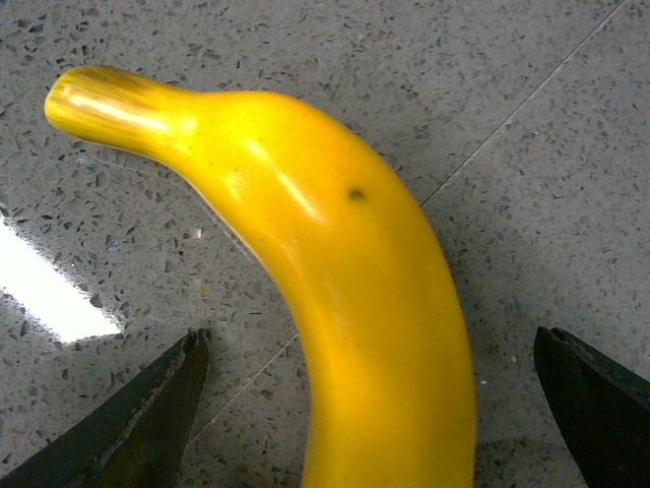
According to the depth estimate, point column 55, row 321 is 0.094 meters from the camera.
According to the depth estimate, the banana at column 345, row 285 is 0.073 meters from the camera.
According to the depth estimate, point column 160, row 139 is 0.082 meters from the camera.
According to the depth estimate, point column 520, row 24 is 0.128 meters from the camera.
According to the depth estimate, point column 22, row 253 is 0.093 meters from the camera.
